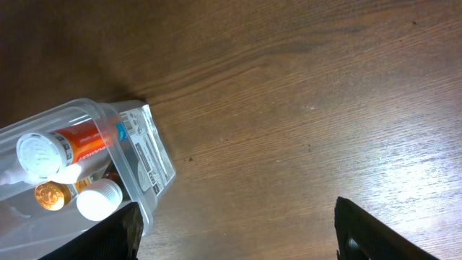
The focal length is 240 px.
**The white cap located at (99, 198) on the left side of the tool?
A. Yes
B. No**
A

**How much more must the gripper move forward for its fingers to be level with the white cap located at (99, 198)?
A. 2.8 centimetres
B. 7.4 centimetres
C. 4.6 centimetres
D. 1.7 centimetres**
B

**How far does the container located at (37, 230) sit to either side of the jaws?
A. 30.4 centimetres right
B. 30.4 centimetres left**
B

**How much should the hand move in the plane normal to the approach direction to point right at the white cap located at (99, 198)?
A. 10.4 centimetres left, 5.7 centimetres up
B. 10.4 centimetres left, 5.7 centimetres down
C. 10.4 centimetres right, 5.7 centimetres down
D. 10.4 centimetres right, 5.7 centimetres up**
B

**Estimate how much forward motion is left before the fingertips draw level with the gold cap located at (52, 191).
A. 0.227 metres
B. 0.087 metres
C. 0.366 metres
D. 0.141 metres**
D

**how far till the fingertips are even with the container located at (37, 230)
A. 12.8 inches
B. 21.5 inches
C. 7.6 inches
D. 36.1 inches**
C

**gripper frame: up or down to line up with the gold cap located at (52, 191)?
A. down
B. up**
A

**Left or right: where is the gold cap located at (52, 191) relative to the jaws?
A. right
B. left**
B

